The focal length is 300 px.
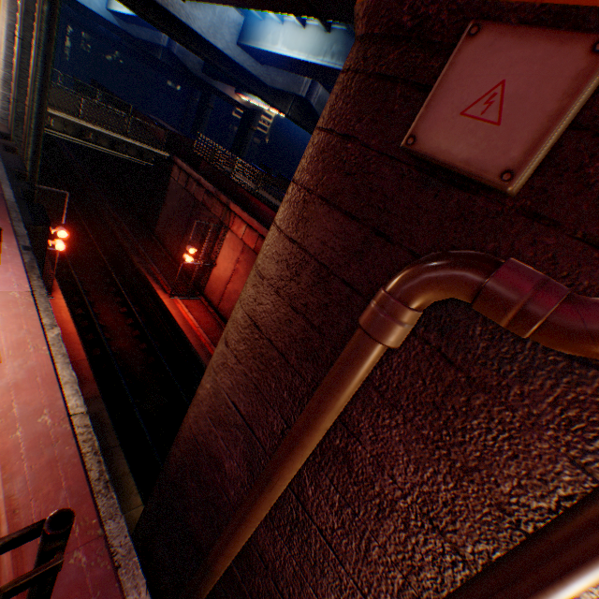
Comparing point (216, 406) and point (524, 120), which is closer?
point (524, 120)

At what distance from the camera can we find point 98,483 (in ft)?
9.80

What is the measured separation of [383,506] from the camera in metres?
1.86

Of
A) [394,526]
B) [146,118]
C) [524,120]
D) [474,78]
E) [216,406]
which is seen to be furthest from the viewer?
[146,118]

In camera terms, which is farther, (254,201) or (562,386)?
(254,201)

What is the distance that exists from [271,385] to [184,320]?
15.1 metres

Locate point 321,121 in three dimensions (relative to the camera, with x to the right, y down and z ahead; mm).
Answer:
(164, -1327, 2229)

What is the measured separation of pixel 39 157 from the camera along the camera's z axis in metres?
16.2

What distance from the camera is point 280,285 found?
2.42 m

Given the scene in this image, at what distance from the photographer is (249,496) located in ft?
7.13

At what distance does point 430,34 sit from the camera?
1667 mm

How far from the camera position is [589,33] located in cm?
114

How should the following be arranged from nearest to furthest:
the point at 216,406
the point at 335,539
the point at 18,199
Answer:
the point at 335,539, the point at 216,406, the point at 18,199

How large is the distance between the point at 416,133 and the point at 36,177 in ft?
72.7

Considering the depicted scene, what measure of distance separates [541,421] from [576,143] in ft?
4.07

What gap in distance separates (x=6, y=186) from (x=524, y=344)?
10.1 m

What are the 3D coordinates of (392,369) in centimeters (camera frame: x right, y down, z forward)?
(57, 42, 182)

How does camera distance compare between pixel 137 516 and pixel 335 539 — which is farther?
pixel 137 516

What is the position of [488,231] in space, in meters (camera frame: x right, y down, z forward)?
(0.95, -0.34, 1.50)

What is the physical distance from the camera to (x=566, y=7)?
1.27 meters

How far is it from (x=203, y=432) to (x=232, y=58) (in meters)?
21.9

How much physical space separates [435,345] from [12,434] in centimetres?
317

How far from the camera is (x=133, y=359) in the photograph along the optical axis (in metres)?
14.1
